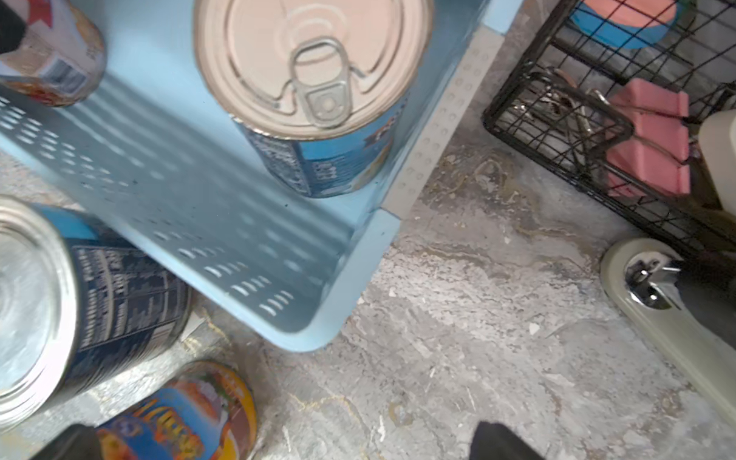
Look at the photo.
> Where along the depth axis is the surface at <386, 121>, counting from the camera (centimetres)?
Roughly 15.3 cm
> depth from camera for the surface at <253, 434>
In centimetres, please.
Roughly 22.5 cm
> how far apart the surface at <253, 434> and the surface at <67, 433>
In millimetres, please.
Roughly 168 mm
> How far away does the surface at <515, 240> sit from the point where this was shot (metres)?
Roughly 0.252 m
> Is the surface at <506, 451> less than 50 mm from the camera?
No
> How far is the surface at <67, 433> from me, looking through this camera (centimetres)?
Roughly 7.2 cm
